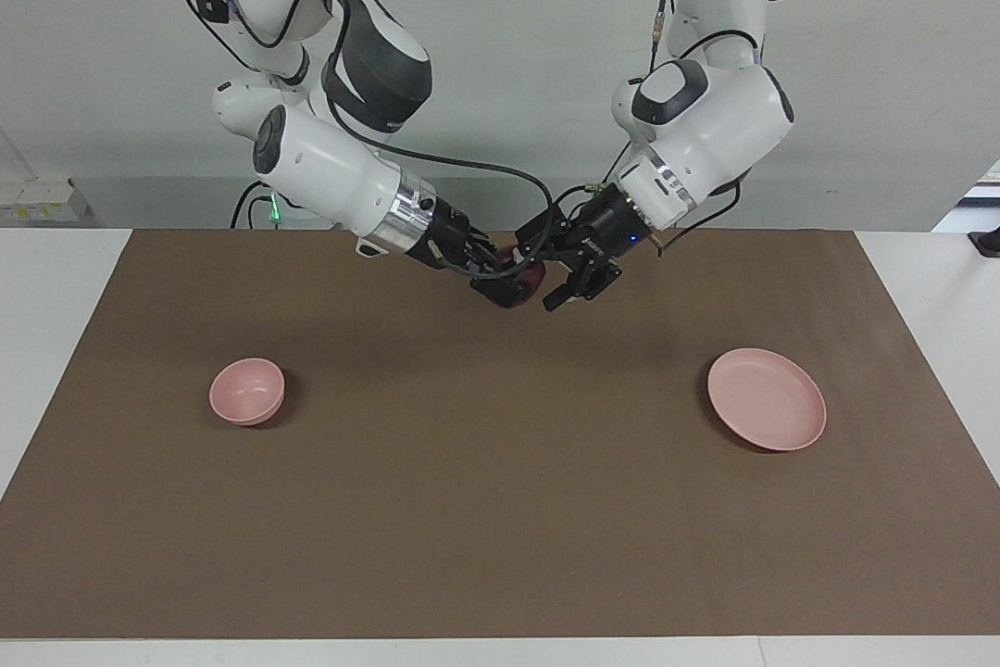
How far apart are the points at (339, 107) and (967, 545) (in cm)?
108.5
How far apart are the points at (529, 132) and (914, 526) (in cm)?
138.6
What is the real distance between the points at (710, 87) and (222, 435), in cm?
85.7
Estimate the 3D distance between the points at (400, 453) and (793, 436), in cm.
65.6
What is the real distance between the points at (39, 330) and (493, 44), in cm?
127.8
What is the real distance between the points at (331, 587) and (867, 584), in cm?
77.1
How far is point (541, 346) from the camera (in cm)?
106.5
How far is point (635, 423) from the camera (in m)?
0.970
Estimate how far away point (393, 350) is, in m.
1.052
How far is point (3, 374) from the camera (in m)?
1.007
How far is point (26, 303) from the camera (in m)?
1.104
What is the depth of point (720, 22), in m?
0.727
